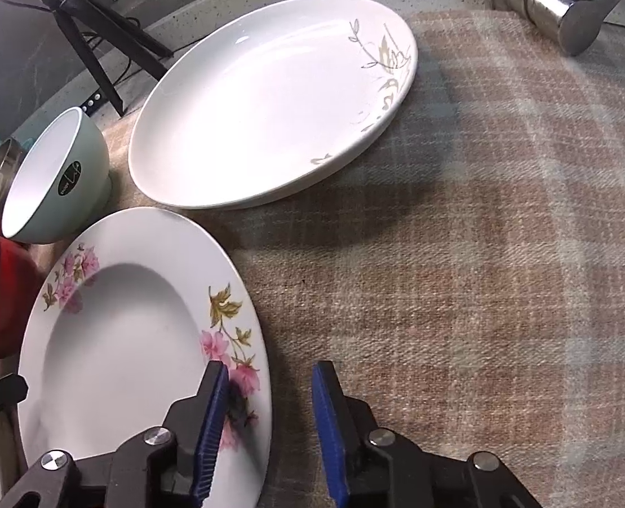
Query: Would you say the point at (x=368, y=272) or the point at (x=502, y=315) is farther from the camera?
(A) the point at (x=502, y=315)
(B) the point at (x=368, y=272)
Result: (B)
Query: From the camera's viewpoint, is the point at (x=119, y=339) closer in than the point at (x=197, y=484)?
(A) Yes
(B) No
Result: (B)
Query: I'm wondering how far the point at (x=197, y=484) is from the point at (x=502, y=315).
(A) 7.9 inches
(B) 4.6 inches
(C) 13.5 inches
Result: (B)
Query: Work out how far the point at (x=131, y=342) is from the camera's viewpoint.
(A) 12.8 inches
(B) 6.7 inches
Result: (B)
